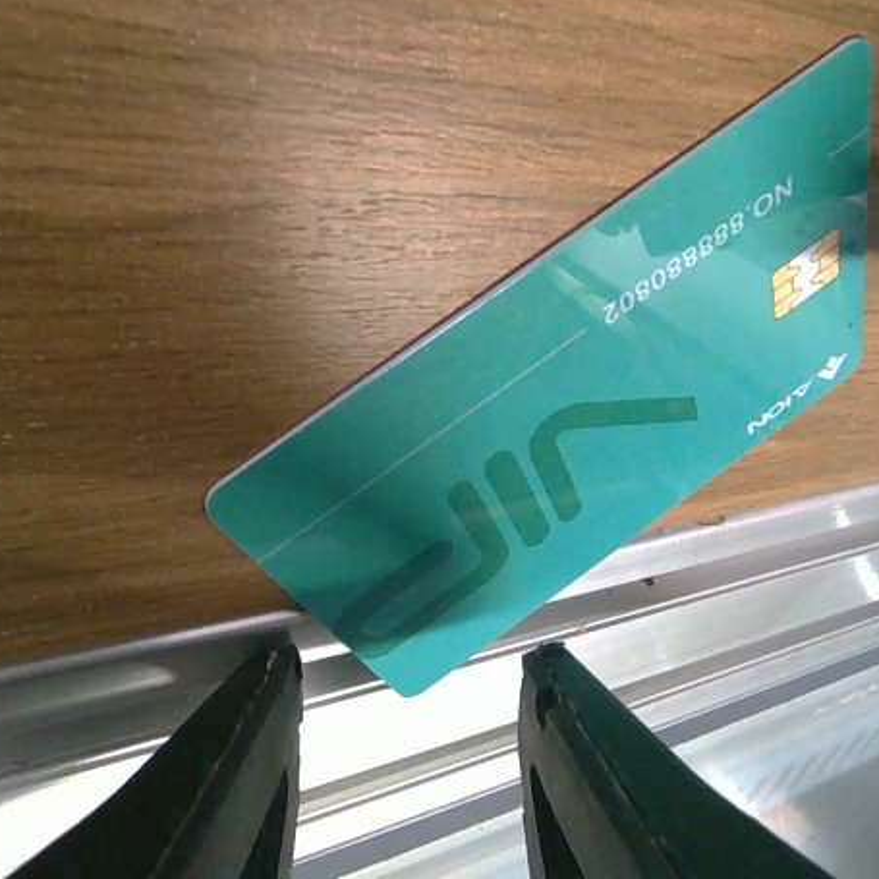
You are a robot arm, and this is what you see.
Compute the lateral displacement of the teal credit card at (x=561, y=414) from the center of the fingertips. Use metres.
Right 0.019 m.
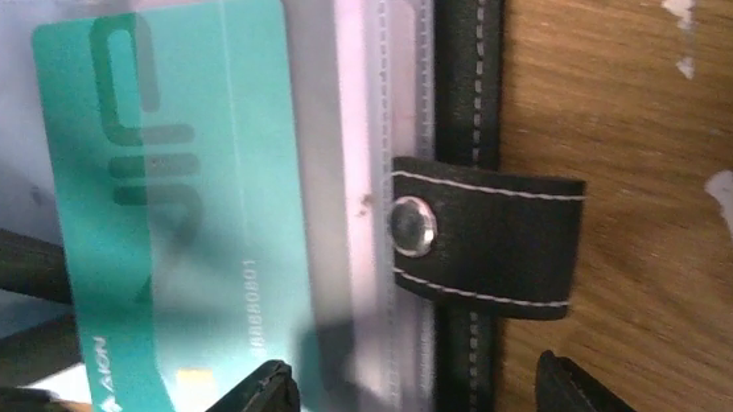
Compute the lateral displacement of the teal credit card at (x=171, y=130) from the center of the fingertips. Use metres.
Left 0.047 m.
